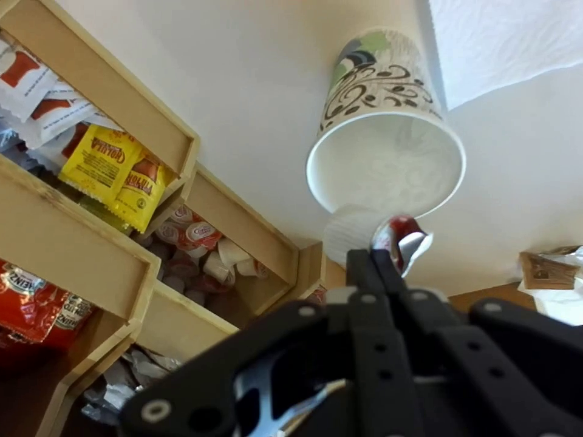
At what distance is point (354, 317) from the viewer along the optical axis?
11.6 centimetres

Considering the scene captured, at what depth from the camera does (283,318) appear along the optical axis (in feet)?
0.38

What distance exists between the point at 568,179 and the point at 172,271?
415mm

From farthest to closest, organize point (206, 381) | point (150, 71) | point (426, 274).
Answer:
1. point (426, 274)
2. point (150, 71)
3. point (206, 381)

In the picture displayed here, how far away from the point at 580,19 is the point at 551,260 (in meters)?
0.27

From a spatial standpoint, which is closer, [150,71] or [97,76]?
[97,76]

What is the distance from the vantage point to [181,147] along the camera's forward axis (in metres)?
0.38

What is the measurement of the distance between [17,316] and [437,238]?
391 mm

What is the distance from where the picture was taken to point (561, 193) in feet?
1.35

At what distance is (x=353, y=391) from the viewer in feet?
0.30

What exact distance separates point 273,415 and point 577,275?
0.47 metres

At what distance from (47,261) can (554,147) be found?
387 mm

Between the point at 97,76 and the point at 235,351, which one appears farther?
the point at 97,76

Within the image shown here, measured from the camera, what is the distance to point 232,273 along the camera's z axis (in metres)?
0.51

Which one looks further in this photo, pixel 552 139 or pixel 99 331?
pixel 552 139

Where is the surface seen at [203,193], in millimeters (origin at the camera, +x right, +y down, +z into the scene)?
(-84, -24, 424)

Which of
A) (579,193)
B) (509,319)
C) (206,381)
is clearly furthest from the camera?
(579,193)

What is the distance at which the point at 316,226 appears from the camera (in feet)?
1.59

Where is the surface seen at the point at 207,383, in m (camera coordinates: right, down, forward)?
(-0.017, 0.034, 0.092)

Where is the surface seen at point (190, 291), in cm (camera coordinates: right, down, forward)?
(-12.3, 8.9, 53.9)

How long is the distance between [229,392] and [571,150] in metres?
0.39

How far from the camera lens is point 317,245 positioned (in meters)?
0.50

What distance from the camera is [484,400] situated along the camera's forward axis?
82 millimetres
